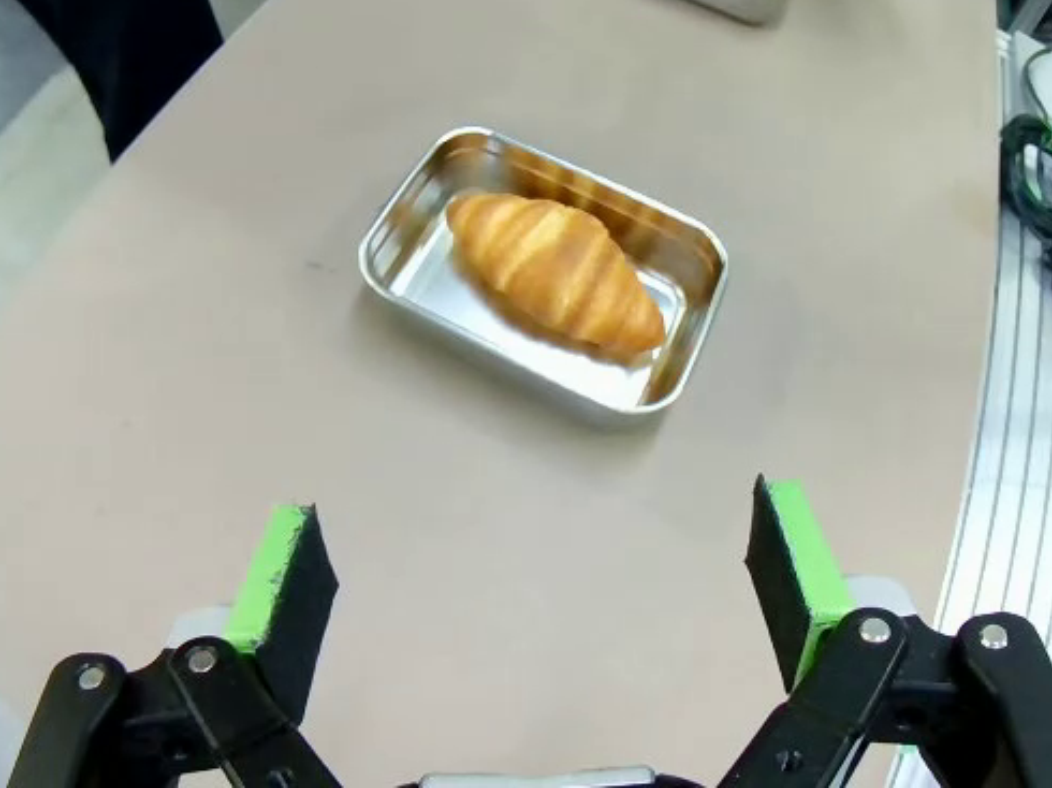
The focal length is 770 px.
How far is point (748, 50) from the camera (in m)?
0.610
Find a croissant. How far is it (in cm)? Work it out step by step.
Pixel: (537, 252)
Endpoints: (477, 196), (649, 349)
Size in the image = √((649 − 477)² + (349 − 196)²) = 230 px
Physical size ≈ 13.7 cm
Distance = focal length × physical size / size in the image = 770 × 13.7 / 230 = 45.9 cm
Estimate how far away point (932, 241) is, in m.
0.542
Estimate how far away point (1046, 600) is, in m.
0.529
